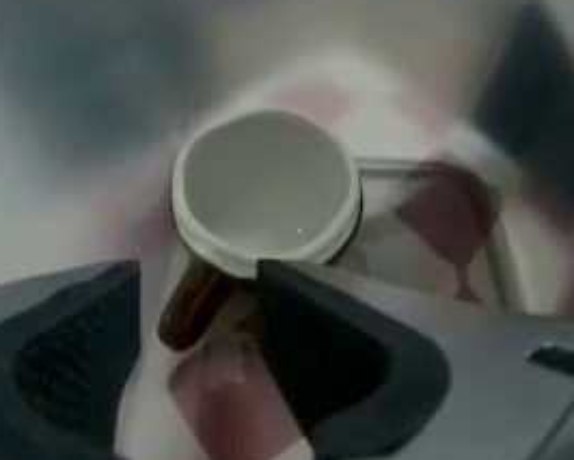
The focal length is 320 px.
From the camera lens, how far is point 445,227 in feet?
0.822

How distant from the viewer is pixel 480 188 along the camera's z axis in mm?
259

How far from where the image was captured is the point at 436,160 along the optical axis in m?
0.270

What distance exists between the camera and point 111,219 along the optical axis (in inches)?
8.85

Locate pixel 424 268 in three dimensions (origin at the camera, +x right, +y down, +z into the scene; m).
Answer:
(0.095, 0.030, 0.241)

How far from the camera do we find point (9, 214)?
0.639 ft

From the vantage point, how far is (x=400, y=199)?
10.20 inches

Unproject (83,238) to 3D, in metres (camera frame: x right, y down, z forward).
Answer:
(-0.147, 0.015, 0.218)

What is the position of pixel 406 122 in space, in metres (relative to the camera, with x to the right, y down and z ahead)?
(0.108, -0.088, 0.280)

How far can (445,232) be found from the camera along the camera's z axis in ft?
0.816

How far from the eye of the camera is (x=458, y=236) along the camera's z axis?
9.74 inches

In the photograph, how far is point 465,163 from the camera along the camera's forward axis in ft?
0.881
